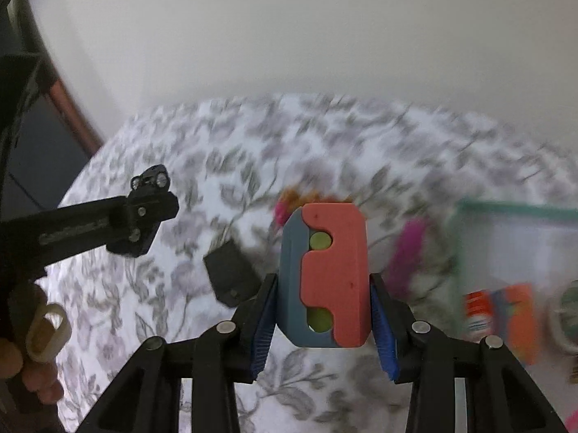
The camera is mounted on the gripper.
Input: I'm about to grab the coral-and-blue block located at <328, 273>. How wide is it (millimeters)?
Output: About 41 mm
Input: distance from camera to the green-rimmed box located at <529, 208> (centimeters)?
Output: About 18.4 cm
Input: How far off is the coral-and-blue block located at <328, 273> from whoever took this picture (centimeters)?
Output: About 10.8 cm
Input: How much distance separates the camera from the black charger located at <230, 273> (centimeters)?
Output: About 20.0 cm
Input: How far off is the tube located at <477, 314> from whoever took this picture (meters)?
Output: About 0.150 m
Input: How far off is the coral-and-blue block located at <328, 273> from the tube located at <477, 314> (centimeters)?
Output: About 13.1 cm
